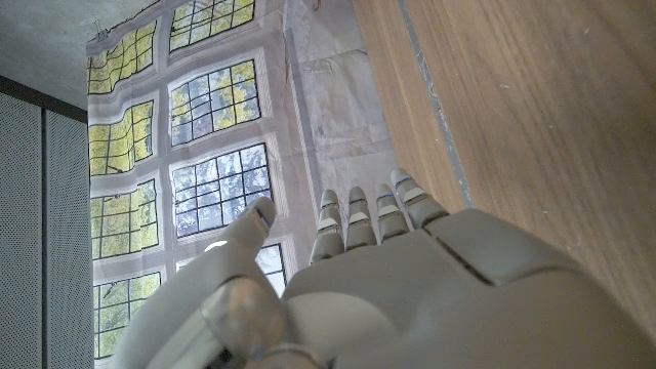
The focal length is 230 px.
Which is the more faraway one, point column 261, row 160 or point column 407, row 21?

point column 261, row 160

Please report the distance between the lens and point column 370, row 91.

54.6 cm

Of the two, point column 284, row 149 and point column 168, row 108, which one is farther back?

point column 168, row 108

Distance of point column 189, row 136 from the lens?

61.2 cm

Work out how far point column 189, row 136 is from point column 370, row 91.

48.5 cm

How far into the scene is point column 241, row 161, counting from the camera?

56.2 cm

